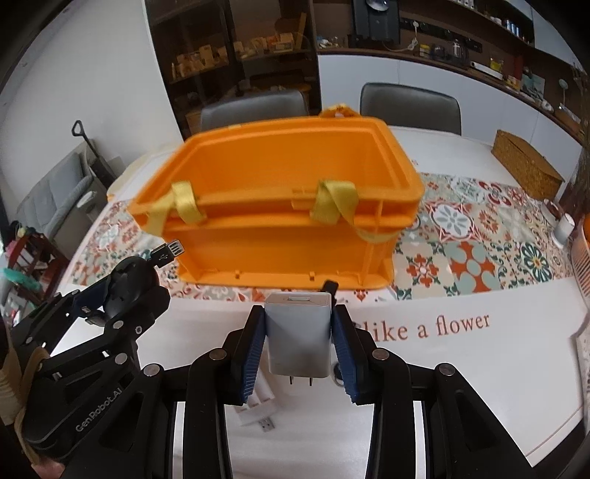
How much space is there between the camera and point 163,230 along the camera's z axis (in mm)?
205

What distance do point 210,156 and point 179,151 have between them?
60 millimetres

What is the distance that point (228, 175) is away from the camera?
35.0 centimetres

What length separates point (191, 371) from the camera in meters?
0.064

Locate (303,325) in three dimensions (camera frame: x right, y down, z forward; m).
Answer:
(0.003, 0.037, 0.112)

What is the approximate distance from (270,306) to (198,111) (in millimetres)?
1474

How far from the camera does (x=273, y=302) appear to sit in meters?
0.117

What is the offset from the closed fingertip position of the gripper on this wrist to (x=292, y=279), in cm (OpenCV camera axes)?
(-0.8, -0.6, 14.4)

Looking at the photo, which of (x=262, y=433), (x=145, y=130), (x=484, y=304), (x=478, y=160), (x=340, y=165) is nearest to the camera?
(x=262, y=433)

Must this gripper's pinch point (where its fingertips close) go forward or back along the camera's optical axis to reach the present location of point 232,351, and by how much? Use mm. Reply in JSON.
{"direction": "back", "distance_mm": 49}

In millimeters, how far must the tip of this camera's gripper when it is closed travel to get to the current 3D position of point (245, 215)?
109

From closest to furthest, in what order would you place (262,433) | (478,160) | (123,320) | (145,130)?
(123,320) → (262,433) → (478,160) → (145,130)

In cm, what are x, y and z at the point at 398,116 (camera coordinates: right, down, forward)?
(33.1, -45.3, 59.8)

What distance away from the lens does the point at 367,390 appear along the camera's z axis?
0.205ft

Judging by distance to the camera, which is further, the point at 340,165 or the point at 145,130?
the point at 145,130

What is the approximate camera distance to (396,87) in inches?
21.61

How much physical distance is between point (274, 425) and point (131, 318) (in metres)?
0.175

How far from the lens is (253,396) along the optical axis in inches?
7.83

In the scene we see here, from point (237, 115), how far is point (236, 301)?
0.649 m

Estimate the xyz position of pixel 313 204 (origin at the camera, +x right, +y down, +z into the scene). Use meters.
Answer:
(0.011, -0.037, 0.169)

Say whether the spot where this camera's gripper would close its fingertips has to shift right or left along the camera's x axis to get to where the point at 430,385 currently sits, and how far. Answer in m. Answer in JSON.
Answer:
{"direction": "right", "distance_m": 0.045}

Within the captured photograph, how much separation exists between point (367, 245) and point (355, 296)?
7.8 centimetres

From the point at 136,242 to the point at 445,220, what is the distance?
1.926 ft

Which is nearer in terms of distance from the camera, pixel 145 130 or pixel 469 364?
pixel 469 364

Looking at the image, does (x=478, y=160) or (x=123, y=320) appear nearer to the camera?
(x=123, y=320)

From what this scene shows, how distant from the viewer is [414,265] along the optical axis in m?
0.284

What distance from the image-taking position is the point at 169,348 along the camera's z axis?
0.795 ft
